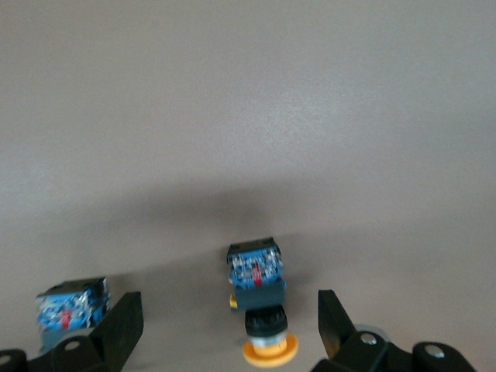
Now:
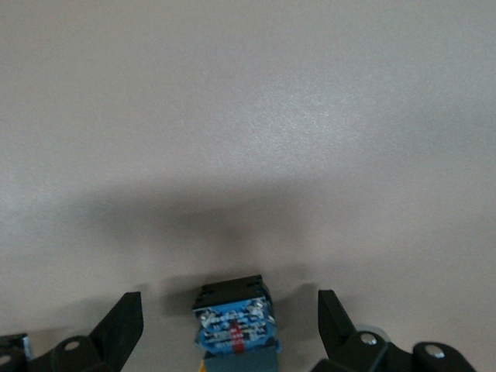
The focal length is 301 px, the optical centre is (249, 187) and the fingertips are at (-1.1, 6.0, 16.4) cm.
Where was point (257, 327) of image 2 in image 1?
[271, 268]
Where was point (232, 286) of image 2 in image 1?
[252, 243]
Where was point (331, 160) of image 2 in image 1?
[324, 155]
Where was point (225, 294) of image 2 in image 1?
[248, 248]
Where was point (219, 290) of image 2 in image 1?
[243, 246]
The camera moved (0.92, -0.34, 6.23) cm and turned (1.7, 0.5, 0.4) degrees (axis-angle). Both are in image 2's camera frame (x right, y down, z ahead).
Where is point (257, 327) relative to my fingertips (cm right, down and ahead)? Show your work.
Same point in image 1: (271, 268)
Lens distortion: small
Corrected for the turn = (271, 268) rotated by (-1.7, -0.5, -0.4) degrees = (269, 277)
Parallax in y = 277 - 327 = -50 px
Pixels from centre = 277 - 187 = 90 px
Depth = (focal length × move down - pixels from centre × move ahead) / parallax = (301 × (-0.34) - 90 × 6.23) / (-50) = (-102.34 - 560.7) / (-50) = -663.04 / (-50) = 13.3 cm
Right of the camera = (x - centre x) × depth / focal length = (257 - 249) × 13.3 / 301 = 0.4 cm
Down from the camera = (y - centre y) × depth / focal length = (327 - 187) × 13.3 / 301 = 6.2 cm
From the fingertips = (right, down, depth) - fingertips = (0.4, 6.2, 13.3) - (-1.1, 6.0, 16.4) = (1.5, 0.2, -3.1) cm
Between the fingers? maybe
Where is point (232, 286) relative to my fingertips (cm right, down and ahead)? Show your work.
Same point in image 1: (252, 243)
Lens distortion: small
Corrected for the turn = (252, 243) rotated by (-1.7, -0.5, -0.4) degrees = (250, 252)
Parallax in y = 252 - 286 = -34 px
Pixels from centre = 252 - 187 = 65 px
Depth = (focal length × move down - pixels from centre × move ahead) / parallax = (301 × (-0.34) - 65 × 6.23) / (-34) = (-102.34 - 404.95) / (-34) = -507.29 / (-34) = 14.9 cm
Right of the camera = (x - centre x) × depth / focal length = (232 - 249) × 14.9 / 301 = -0.8 cm
Down from the camera = (y - centre y) × depth / focal length = (286 - 187) × 14.9 / 301 = 4.9 cm
From the fingertips = (right, down, depth) - fingertips = (-0.8, 4.9, 14.9) - (-1.1, 6.0, 16.4) = (0.3, -1.1, -1.5) cm
Between the fingers? maybe
